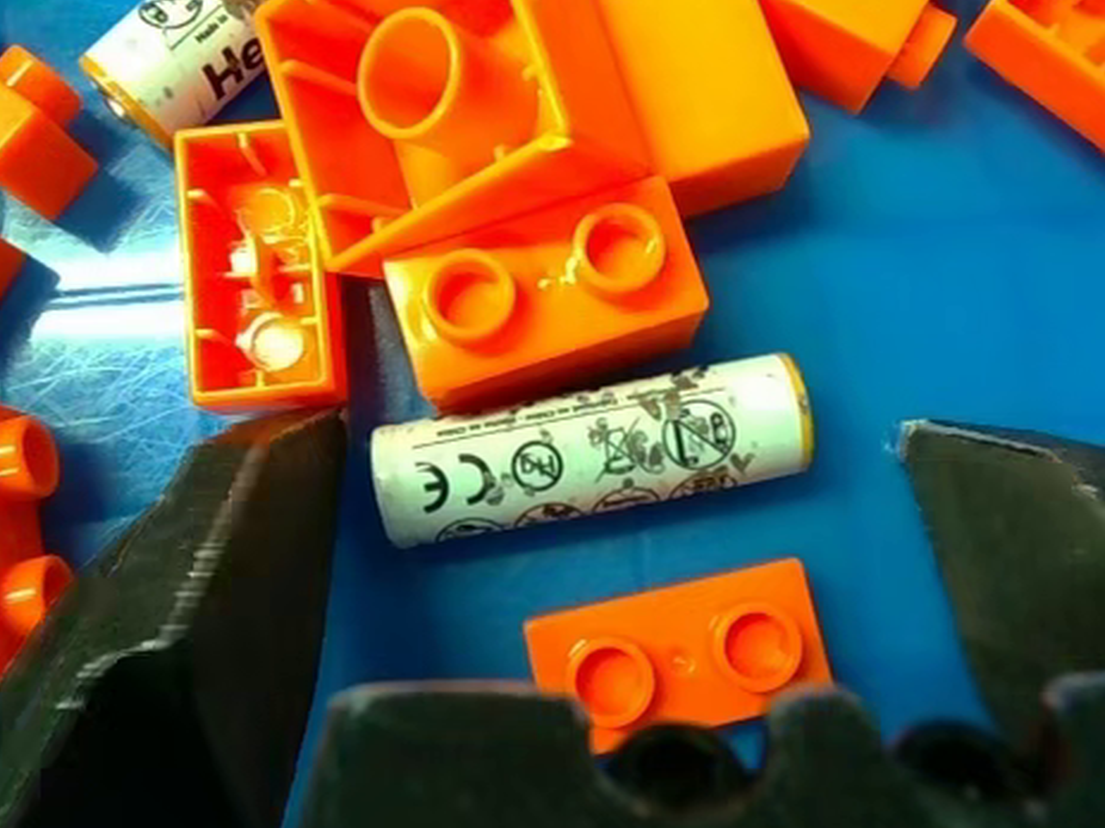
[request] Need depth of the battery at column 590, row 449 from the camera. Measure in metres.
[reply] The battery at column 590, row 449 appears at a camera distance of 0.095 metres.
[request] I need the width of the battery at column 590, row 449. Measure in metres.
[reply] From the image, the width of the battery at column 590, row 449 is estimated at 0.012 metres.
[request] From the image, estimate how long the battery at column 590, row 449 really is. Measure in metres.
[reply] Measured end to end, the battery at column 590, row 449 is approximately 0.045 metres.
